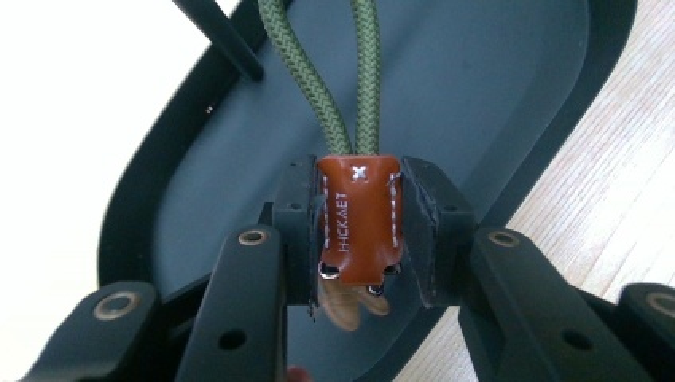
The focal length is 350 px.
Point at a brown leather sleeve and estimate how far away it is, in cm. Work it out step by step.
Position in the image: (362, 179)
Opposite edges: (359, 157), (363, 284)
Span in the image = √((363 - 359)² + (284 - 157)²) = 127 px
True span ≈ 3.8 cm
Depth = focal length × true span / span in the image = 350 × 3.8 / 127 = 10.5 cm
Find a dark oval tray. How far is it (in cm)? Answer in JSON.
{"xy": [497, 66], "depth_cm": 17.4}
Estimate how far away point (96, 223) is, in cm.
19.5
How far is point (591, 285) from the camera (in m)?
0.161
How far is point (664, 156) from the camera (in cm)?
16.1
